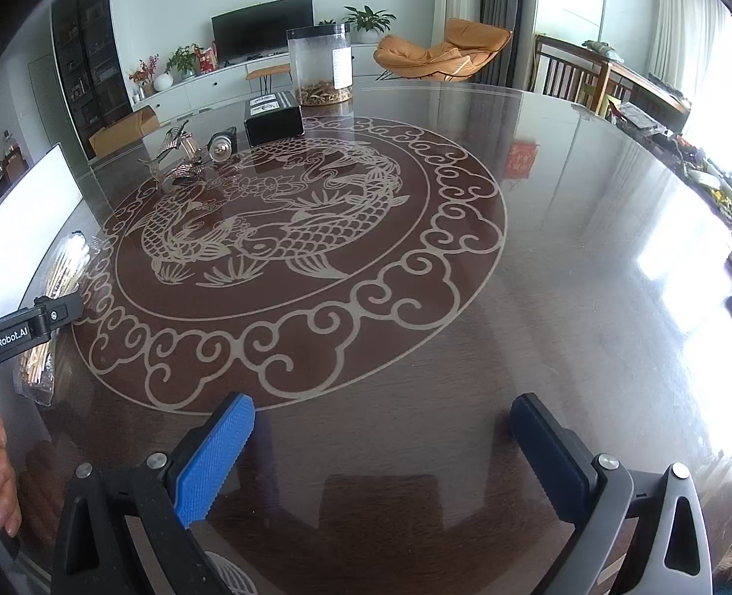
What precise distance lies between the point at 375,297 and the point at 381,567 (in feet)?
0.378

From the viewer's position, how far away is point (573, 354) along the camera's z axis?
0.118m

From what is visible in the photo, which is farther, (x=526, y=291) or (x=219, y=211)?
(x=219, y=211)

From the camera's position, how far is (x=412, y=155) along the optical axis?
9.20 inches

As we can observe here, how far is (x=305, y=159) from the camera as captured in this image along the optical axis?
0.778ft

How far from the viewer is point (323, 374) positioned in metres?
0.121

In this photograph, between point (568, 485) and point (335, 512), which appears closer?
point (568, 485)

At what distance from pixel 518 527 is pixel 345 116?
14.96 inches

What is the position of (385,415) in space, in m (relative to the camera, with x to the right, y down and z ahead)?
(0.007, 0.044, 0.109)

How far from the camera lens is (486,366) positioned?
0.389ft

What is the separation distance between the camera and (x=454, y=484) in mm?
90

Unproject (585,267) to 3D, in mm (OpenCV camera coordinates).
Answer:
(135, -20, 153)

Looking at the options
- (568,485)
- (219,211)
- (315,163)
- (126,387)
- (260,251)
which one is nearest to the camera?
(568,485)

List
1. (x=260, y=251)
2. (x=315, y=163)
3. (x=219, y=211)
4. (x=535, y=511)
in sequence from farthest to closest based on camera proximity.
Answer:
(x=315, y=163) → (x=219, y=211) → (x=260, y=251) → (x=535, y=511)

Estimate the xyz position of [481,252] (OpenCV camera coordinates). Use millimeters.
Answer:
(64, -25, 160)

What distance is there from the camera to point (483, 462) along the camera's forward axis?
0.094 meters

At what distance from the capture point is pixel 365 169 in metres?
0.219

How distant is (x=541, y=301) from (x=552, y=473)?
9.4cm

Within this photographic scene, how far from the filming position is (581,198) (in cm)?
20.2

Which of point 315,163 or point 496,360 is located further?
point 315,163

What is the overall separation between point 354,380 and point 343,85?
0.380 meters

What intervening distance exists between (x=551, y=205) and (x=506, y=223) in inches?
2.23

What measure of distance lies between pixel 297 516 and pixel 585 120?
0.646 meters
